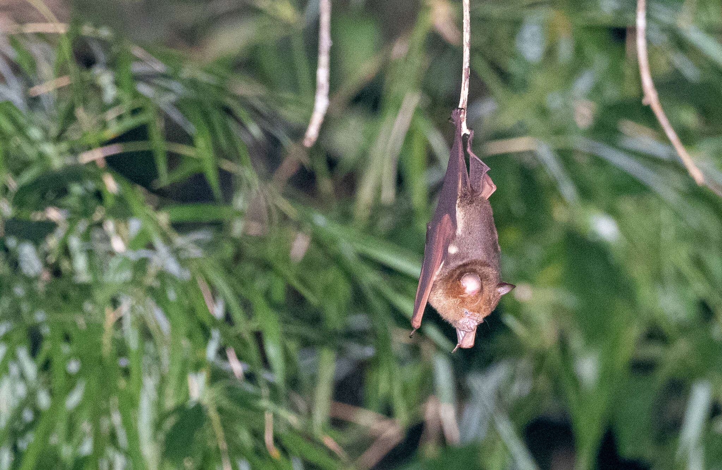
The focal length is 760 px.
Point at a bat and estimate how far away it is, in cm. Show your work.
Position in the image: (460, 247)
Endpoints: (456, 349), (460, 110)
Size in the image = sqrt((460 - 456)^2 + (349 - 110)^2) = 239 px
Physical size: about 16.5 cm
Depth = focal length * physical size / size in the image = 760 * 16.5 / 239 = 52.5 cm
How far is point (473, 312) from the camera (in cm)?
51.2
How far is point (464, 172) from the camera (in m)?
0.539
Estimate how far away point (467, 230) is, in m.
0.536
